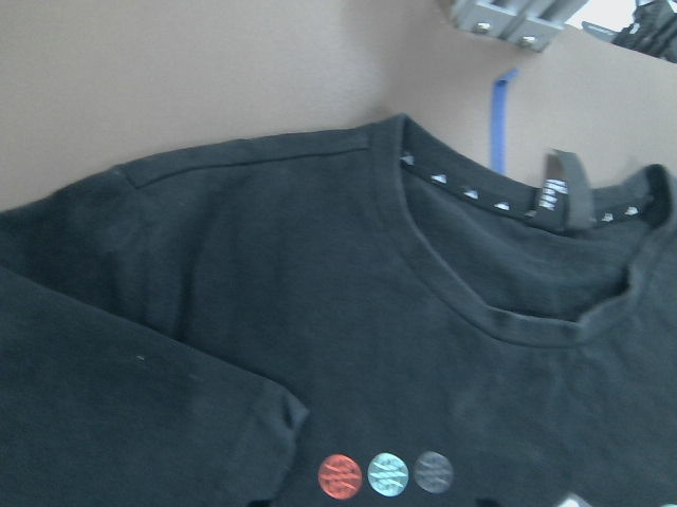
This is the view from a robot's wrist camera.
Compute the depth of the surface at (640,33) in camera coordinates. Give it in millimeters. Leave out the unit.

456

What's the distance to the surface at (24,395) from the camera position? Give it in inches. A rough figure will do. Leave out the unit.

8

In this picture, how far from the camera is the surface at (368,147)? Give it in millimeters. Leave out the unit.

258

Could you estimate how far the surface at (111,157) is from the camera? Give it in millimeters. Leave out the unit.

225

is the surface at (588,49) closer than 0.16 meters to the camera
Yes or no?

no

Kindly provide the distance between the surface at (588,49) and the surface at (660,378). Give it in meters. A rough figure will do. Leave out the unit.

0.22

